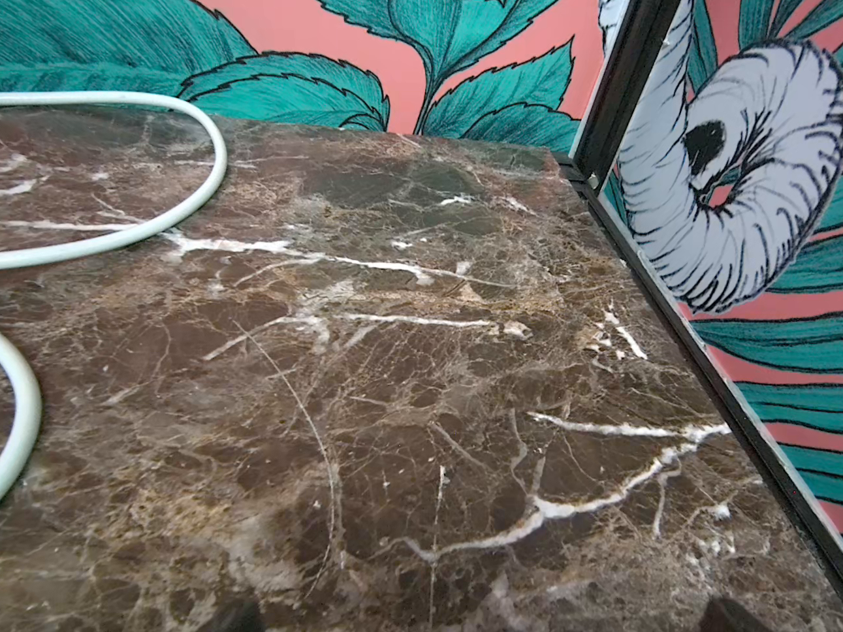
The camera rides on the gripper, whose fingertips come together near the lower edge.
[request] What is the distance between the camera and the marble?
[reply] 0.207 meters or so.
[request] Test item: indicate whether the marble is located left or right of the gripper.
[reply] Left!
